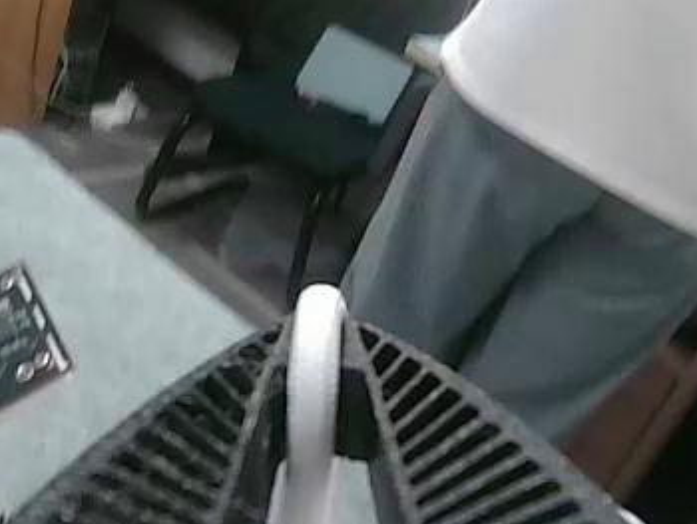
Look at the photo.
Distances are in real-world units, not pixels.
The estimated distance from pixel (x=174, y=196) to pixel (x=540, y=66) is 156.3 cm.
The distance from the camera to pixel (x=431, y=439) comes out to 10.5 cm.
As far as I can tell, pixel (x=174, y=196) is 220.7 cm from the camera.
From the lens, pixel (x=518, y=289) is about 90.2 cm away.
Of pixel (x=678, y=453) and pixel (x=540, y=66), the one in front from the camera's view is pixel (x=540, y=66).
